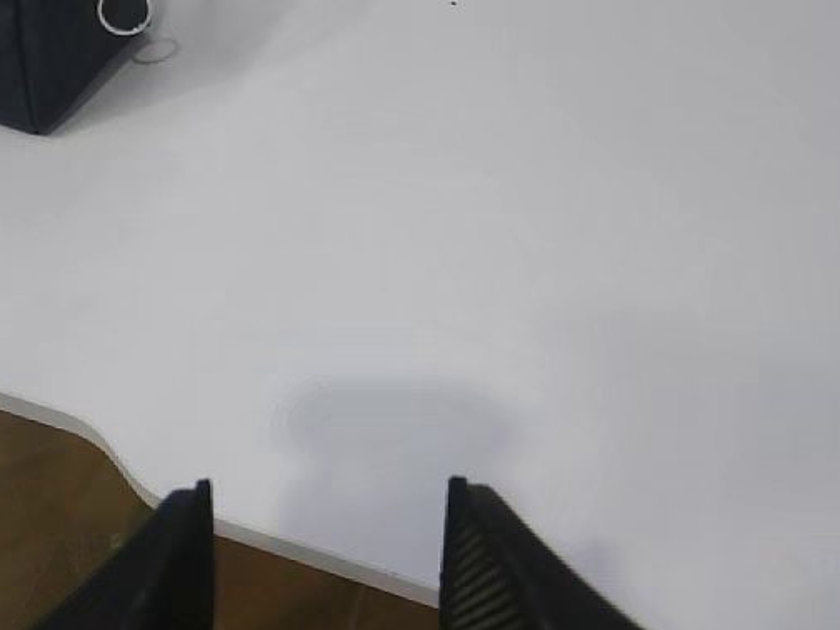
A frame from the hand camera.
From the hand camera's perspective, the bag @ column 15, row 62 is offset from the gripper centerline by 4 centimeters up.
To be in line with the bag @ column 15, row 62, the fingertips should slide 16 centimeters left.
